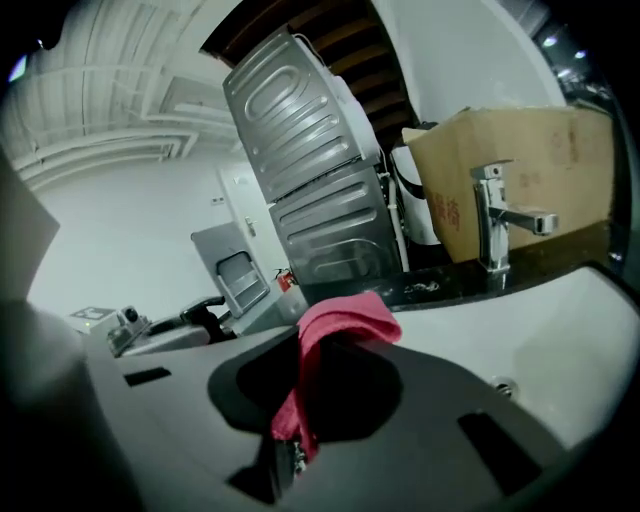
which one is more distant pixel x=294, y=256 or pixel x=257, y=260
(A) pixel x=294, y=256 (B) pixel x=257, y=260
B
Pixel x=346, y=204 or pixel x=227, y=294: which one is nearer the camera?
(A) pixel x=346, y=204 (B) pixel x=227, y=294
A
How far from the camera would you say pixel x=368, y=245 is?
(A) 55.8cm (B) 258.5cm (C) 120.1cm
A
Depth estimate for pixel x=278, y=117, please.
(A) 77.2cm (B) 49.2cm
B
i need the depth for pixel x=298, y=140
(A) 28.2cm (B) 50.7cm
B
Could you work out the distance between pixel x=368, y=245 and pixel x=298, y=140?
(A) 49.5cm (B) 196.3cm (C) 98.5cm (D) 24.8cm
A
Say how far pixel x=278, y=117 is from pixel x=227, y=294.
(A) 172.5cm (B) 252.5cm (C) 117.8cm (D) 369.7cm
A
